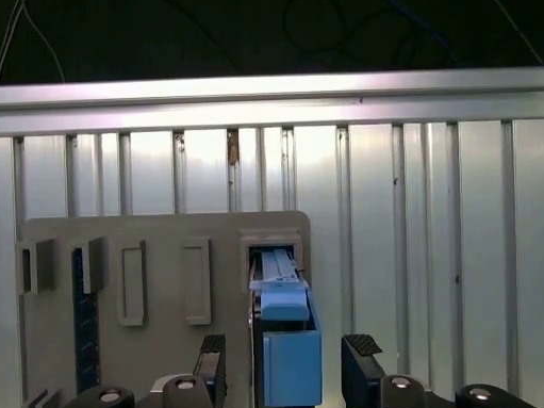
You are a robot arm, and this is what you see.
Prompt: Compute the depth of the spot at pixel <365, 16> in camera coordinates. In millimetres, please. Answer in a sentence.
Response: From where the picture was taken, the spot at pixel <365, 16> is about 1103 mm away.

Prompt: I want to know how far the ribbed metal table at <452, 249> is from the camera. In millimetres, please. Answer in a sentence.
Response: In this image, the depth of the ribbed metal table at <452, 249> is roughly 312 mm.

Prompt: distance camera the spot at pixel <99, 72>
In millimetres, please. Answer in a sentence.
Response: The range from the camera to the spot at pixel <99, 72> is 1108 mm.

Prompt: How distant is the disk at <292, 370> from the grey slotted holder at <166, 249> (millimetres)? Answer in a sentence.
Response: The Euclidean distance from the grey slotted holder at <166, 249> to the disk at <292, 370> measures 171 mm.

Prompt: What's the additional depth of the grey slotted holder at <166, 249> compared with the disk at <292, 370> (millimetres)? Answer in a sentence.
Response: Along the optical axis, the grey slotted holder at <166, 249> is offset behind the disk at <292, 370> by 148 mm.

Prompt: Give me the direct distance from the ribbed metal table at <452, 249> to the spot at pixel <454, 365>. In millimetres, please. Answer in a sentence.
Response: The ribbed metal table at <452, 249> and the spot at pixel <454, 365> are 85 mm apart.

